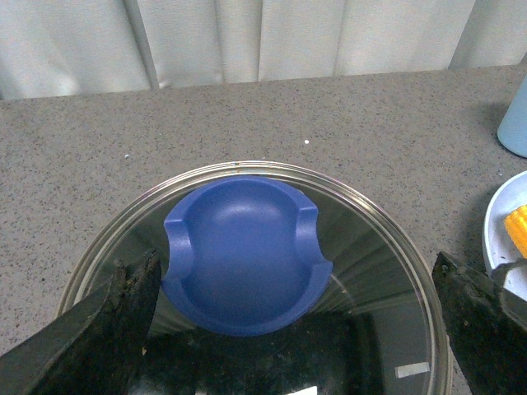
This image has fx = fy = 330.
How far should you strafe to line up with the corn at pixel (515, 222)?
Around 17.8 cm to the right.
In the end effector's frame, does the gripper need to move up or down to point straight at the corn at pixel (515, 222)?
In the gripper's frame, pointing straight at the corn at pixel (515, 222) requires the gripper to move down.
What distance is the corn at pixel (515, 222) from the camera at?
The corn at pixel (515, 222) sits about 24.3 cm away.
